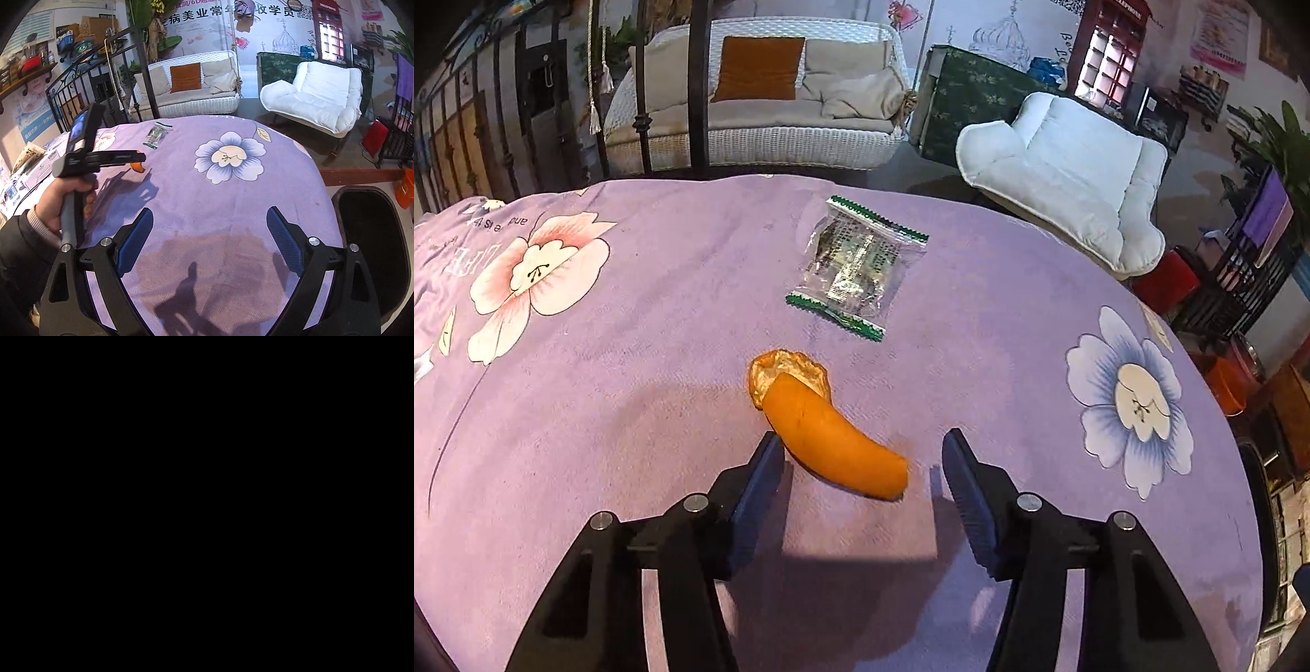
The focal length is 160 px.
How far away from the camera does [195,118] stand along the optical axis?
1.445 ft

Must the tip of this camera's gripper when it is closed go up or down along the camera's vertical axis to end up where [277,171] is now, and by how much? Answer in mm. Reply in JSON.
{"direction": "up", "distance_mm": 31}

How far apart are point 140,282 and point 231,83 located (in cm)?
143.7

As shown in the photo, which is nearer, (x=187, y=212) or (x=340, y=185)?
(x=187, y=212)

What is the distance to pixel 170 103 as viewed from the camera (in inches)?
52.81

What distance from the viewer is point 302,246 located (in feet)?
0.214

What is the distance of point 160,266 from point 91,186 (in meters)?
0.153

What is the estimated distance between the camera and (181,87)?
162.3 cm

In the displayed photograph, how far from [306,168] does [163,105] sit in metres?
1.368

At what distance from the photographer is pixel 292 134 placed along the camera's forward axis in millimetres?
1254

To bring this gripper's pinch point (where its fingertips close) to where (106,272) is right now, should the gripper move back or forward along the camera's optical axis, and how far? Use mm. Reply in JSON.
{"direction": "back", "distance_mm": 82}

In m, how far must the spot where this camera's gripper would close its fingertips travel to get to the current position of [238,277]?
0.086

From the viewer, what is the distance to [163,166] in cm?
32.3

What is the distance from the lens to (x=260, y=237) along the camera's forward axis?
17.6cm

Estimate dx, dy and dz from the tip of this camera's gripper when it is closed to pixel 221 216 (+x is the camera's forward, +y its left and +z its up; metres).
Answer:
(0.084, -0.015, -0.032)

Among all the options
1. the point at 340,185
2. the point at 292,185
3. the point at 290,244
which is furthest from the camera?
the point at 340,185

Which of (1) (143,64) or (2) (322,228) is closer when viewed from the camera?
(2) (322,228)

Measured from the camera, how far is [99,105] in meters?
0.195

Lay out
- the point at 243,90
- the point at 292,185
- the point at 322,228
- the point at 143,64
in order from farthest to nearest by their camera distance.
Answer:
1. the point at 243,90
2. the point at 143,64
3. the point at 292,185
4. the point at 322,228

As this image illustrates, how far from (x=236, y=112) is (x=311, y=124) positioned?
1.062m

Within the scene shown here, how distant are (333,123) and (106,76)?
2.170m

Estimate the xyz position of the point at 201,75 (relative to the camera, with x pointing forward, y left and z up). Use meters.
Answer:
(1.589, 0.098, 1.039)

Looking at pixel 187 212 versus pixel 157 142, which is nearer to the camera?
pixel 187 212

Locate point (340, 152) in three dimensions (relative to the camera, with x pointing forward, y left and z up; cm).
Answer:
(100.8, -110.3, 12.7)

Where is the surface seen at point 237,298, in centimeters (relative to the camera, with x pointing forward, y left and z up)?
(11.8, -2.7, -13.1)

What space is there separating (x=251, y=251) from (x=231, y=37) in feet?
8.560

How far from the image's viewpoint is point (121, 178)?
1.021ft
